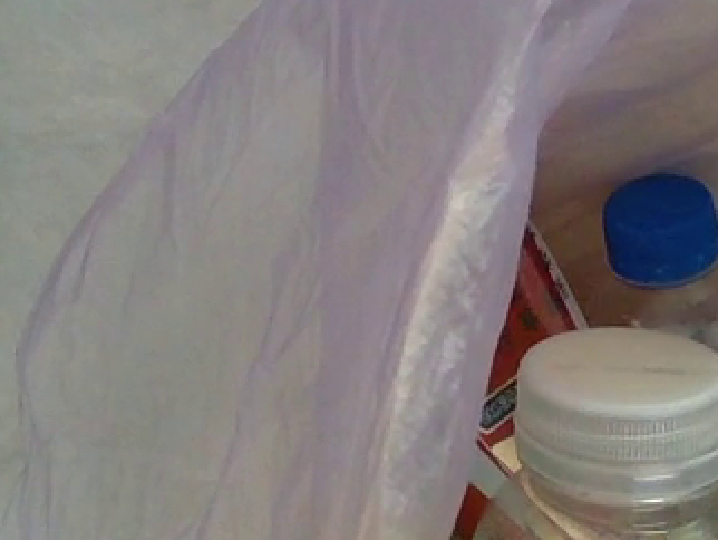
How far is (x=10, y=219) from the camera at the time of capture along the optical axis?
36.2 centimetres

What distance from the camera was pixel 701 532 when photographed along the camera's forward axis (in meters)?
0.162

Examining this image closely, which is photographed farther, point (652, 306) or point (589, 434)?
point (652, 306)

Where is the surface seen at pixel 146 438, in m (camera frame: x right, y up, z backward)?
(-0.082, -0.065, -0.332)

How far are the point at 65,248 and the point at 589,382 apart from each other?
265 mm

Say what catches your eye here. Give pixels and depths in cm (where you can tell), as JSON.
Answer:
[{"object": "white cap", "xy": [625, 407], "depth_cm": 15.8}, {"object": "lilac bag", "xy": [353, 184]}]

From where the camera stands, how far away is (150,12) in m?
0.409

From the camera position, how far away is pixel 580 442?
158 millimetres

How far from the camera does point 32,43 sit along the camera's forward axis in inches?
15.11

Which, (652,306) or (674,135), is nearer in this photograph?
(674,135)

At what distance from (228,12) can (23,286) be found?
167 mm

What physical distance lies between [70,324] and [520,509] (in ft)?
0.805

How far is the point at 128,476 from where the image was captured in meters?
0.332

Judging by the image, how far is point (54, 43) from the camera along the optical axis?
388 millimetres

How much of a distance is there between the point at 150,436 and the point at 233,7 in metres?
0.215

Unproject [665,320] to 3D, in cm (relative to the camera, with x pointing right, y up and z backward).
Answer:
(8.6, -1.4, -25.1)

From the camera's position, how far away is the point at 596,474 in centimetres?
15.8
